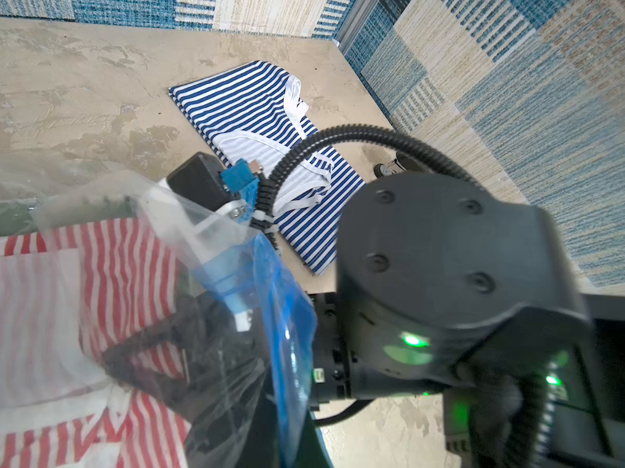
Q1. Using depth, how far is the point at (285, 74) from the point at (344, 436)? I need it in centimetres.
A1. 47.4 cm

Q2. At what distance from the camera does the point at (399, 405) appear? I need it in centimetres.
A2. 33.6 cm

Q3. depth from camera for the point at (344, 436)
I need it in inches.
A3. 11.3 in

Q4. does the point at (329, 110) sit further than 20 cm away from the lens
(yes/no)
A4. Yes

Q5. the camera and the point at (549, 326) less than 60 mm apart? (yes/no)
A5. No

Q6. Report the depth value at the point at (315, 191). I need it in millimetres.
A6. 384 mm

